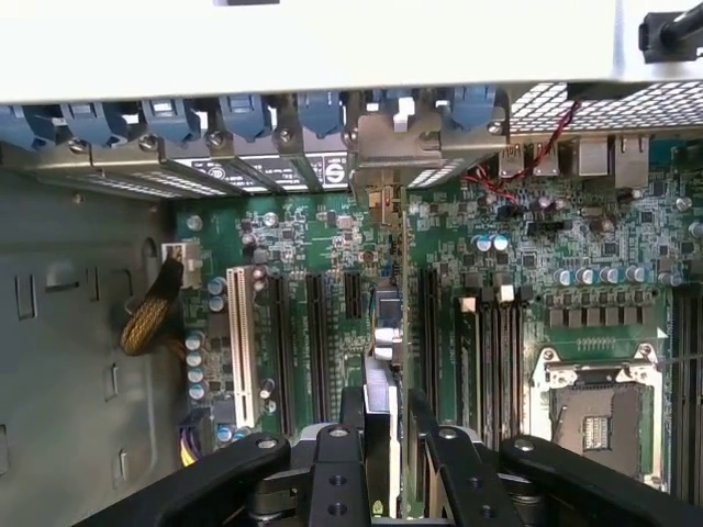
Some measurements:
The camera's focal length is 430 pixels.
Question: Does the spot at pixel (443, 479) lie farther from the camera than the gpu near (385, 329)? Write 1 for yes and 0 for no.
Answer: 0

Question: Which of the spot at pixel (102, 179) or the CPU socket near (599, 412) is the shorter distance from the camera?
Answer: the spot at pixel (102, 179)

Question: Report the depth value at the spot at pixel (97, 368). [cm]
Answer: ~17.2 cm

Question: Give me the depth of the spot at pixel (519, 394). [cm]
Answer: ~24.1 cm

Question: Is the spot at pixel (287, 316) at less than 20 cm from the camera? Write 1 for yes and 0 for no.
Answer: 0

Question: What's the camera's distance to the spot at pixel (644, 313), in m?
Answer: ~0.236 m

